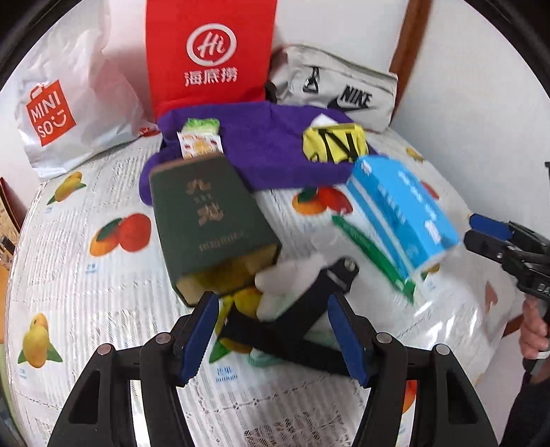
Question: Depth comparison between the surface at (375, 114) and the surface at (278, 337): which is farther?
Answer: the surface at (375, 114)

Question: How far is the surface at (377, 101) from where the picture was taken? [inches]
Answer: 16.5 inches

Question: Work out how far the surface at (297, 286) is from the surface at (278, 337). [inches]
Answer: 1.6 inches

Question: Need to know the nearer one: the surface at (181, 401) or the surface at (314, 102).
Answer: the surface at (181, 401)

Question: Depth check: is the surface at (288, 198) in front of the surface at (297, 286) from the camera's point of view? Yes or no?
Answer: no

